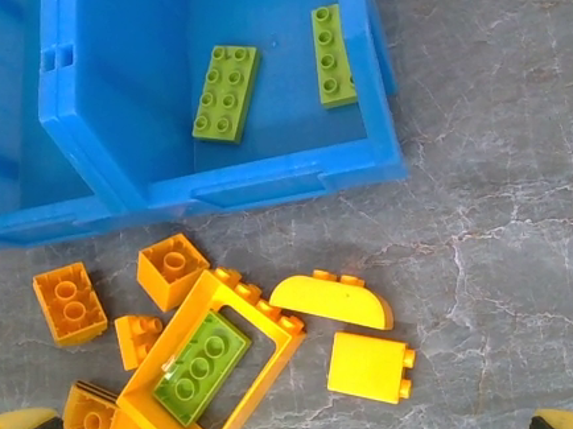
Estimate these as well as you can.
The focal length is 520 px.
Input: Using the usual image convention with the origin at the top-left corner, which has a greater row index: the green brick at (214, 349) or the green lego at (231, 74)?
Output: the green brick
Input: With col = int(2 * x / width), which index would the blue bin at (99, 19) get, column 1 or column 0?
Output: column 0
